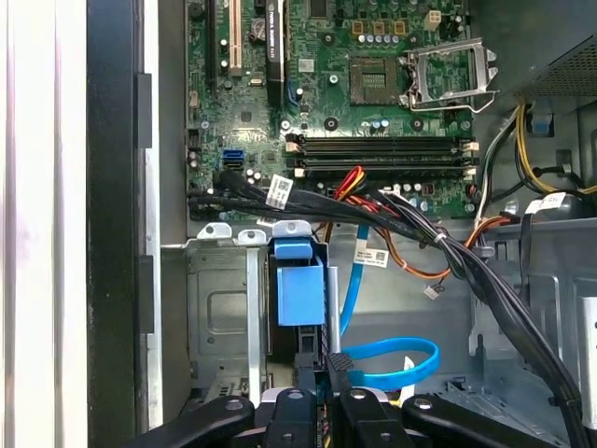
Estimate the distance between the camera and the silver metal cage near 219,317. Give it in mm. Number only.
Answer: 313
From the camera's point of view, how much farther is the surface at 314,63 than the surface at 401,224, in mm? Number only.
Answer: 59
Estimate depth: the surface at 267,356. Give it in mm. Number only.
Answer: 165
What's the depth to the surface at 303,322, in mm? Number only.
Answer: 165
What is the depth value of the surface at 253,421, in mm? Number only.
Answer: 104
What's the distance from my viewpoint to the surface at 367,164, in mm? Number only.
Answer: 298
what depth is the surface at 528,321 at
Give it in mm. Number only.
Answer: 216
